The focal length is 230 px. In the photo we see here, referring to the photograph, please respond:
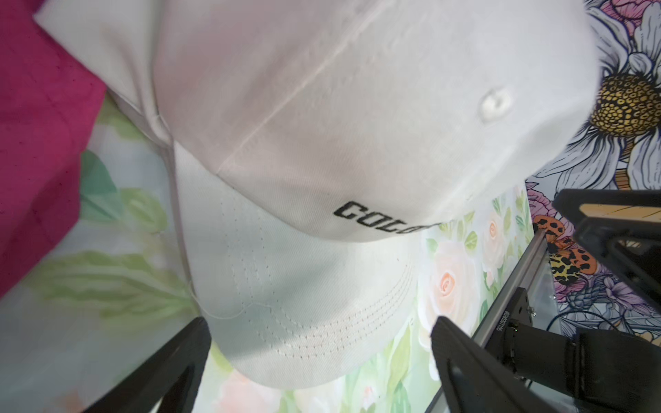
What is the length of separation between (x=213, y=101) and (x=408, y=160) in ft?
0.22

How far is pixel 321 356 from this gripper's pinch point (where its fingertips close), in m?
0.07

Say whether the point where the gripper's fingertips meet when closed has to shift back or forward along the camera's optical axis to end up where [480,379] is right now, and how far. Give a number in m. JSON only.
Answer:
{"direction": "back", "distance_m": 0.024}

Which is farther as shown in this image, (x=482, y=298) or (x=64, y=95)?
(x=482, y=298)

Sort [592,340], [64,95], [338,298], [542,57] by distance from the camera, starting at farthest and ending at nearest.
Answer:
[592,340], [338,298], [64,95], [542,57]

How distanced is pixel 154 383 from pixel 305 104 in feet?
0.27

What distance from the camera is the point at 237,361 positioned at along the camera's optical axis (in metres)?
0.12

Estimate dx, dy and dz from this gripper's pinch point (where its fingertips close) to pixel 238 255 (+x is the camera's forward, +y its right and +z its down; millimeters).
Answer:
(29, -46, -23)

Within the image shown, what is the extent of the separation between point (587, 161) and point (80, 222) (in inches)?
27.53

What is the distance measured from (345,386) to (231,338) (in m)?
0.10

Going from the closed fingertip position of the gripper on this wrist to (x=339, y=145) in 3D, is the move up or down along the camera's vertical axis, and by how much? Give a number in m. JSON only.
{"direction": "up", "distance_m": 0.066}

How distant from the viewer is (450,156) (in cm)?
6.9

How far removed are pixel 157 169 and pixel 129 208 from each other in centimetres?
2.1

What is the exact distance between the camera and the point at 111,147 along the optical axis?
0.338ft

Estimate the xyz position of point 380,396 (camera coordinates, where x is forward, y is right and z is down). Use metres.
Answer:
(0.187, 0.046, 0.149)

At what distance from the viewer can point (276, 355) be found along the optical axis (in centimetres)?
13.3

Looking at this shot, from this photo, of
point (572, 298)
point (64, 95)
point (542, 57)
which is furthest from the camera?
point (572, 298)

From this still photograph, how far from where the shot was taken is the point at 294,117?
70 millimetres

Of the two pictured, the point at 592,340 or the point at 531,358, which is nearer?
the point at 592,340

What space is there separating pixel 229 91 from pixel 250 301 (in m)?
0.10

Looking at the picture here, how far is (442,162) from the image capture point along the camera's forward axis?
7.0 centimetres

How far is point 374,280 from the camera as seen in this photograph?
0.17 metres

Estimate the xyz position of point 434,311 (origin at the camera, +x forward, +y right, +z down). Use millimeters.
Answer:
(242, 116, 109)

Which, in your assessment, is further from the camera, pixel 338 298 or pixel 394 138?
pixel 338 298

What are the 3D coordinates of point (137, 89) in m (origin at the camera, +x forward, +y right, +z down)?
(0.091, -0.073, -0.041)

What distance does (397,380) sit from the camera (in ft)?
0.66

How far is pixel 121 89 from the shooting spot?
0.09 m
